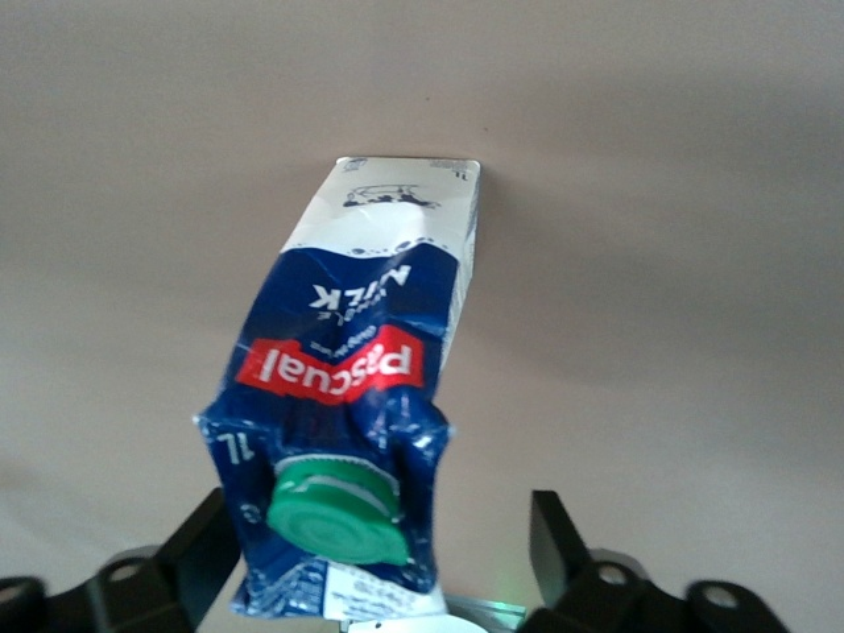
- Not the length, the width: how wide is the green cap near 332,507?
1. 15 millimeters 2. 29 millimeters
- 2
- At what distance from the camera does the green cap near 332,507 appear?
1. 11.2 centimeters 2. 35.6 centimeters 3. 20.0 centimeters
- 1
